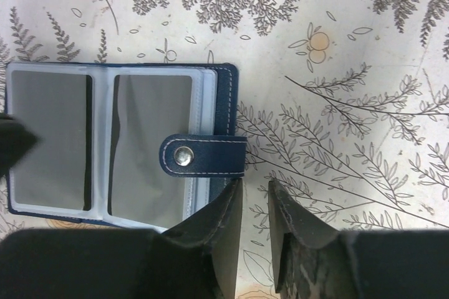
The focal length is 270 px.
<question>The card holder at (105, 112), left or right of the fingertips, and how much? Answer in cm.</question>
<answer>Just about 8.9 centimeters to the left.</answer>
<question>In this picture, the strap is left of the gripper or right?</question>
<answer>It's left for the strap.</answer>
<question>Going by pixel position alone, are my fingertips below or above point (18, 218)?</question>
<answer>In the frame, the fingertips are above point (18, 218).</answer>
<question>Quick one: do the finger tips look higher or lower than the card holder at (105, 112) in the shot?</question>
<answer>The finger tips are lower in the shot.</answer>
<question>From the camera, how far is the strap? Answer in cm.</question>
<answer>Depth: 13.4 centimeters.</answer>
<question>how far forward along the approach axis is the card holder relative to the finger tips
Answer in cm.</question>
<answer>Around 3.9 centimeters forward.</answer>
